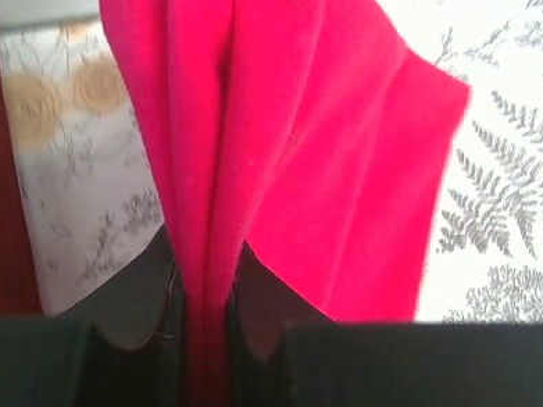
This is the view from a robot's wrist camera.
The range from the camera to the surface at (415, 292) is 11 inches.
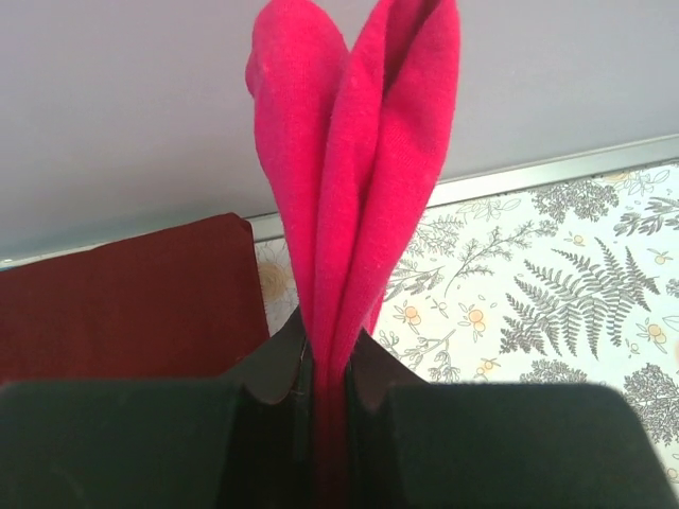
The range from the camera to the surface at (22, 269) is 15 inches.
